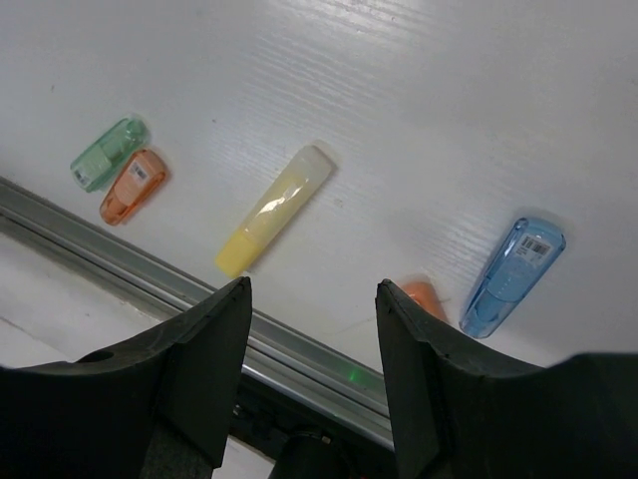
The span of the orange marker at 145,172 from edge to edge is 1.0 in.
The real width of the yellow marker at 311,167 is roughly 0.9 in.
Looking through the camera, the yellow marker at 311,167 is about 9.5 in away.
The camera's distance to the blue marker at 534,241 comes out to 8.1 in.
